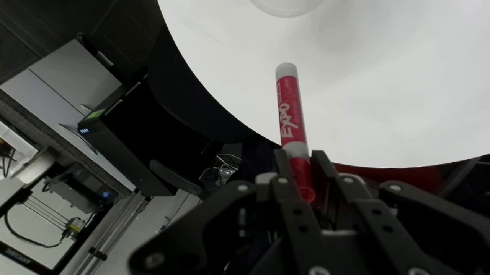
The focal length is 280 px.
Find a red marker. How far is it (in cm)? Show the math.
Position in the image: (291, 122)
Endpoints: (280, 135), (304, 131)
Apparent size = sqrt((304 - 280)**2 + (135 - 131)**2) = 24 px
Real size ~ 1.6 cm
Depth = focal length * real size / apparent size = 280 * 1.6 / 24 = 18.7 cm
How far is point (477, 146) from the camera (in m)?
0.42
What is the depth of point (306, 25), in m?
0.39
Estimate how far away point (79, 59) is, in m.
1.44
